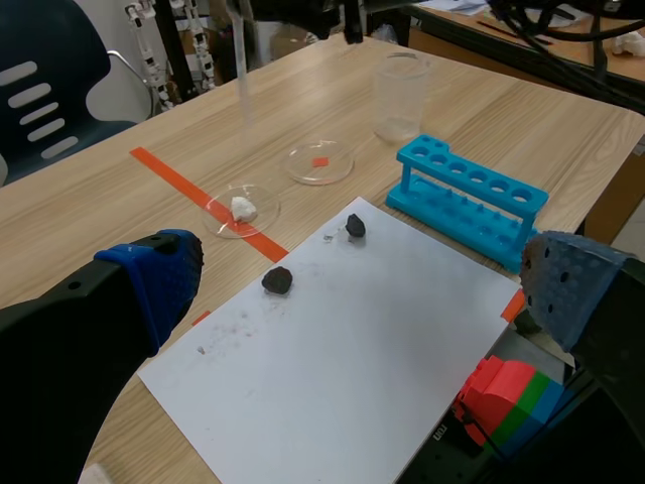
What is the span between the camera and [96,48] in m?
1.043

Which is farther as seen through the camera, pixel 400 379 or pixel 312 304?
pixel 312 304

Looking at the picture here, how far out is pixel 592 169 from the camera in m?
0.501

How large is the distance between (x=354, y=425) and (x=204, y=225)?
0.278 metres

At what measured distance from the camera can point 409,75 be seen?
545mm

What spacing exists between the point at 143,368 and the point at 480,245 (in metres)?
0.338

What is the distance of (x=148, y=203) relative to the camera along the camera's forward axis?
491 millimetres

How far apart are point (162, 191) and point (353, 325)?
31.1 centimetres

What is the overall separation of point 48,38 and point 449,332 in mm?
1160

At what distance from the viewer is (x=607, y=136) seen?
21.66 inches

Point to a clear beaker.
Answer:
(400, 96)

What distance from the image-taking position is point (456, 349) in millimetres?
339

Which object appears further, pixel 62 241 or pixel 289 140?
pixel 289 140

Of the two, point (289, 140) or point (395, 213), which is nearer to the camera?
point (395, 213)

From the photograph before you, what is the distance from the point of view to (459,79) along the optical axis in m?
0.686

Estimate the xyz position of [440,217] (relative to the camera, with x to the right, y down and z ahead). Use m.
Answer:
(0.125, -0.035, 0.431)

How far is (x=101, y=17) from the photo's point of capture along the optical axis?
1.548 metres

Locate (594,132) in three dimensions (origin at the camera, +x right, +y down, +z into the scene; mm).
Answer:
(381, -166, 557)
